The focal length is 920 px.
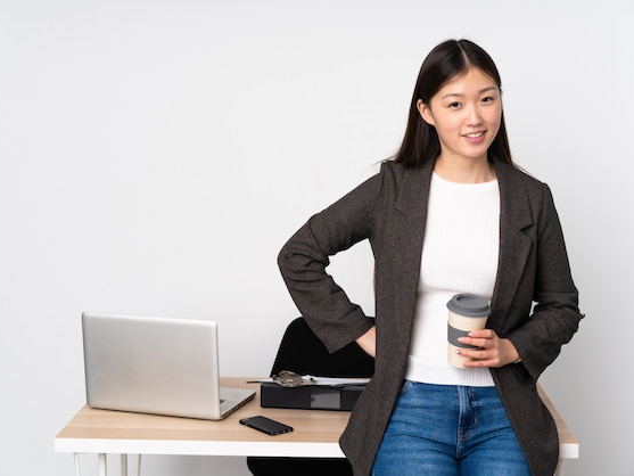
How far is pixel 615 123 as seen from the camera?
147 inches

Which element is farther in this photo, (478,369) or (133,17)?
(133,17)

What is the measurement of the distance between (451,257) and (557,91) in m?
1.70

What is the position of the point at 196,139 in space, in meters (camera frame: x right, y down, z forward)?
(-0.49, -0.40, 3.76)

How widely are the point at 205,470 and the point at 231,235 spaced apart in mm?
1033

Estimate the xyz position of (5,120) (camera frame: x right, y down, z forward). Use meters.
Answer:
(-1.28, -0.48, 3.78)

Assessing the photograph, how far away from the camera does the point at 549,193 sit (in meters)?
2.39

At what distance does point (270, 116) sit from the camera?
3.75 metres

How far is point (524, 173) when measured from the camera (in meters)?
2.42

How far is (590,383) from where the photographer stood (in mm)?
3911

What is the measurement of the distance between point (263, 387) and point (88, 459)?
1.65 m

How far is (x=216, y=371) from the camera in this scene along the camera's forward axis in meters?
2.45

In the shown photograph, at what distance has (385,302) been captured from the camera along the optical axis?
7.55 feet

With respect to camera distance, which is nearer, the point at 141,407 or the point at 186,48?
the point at 141,407

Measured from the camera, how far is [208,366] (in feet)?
8.07

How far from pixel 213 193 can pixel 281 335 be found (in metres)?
0.66

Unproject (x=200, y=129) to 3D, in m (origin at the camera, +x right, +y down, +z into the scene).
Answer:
(-0.48, -0.45, 3.76)

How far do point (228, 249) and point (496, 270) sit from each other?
1.73 metres

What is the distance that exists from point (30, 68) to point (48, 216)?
2.00ft

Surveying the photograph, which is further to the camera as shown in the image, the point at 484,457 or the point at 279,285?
the point at 279,285

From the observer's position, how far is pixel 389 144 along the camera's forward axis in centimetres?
376
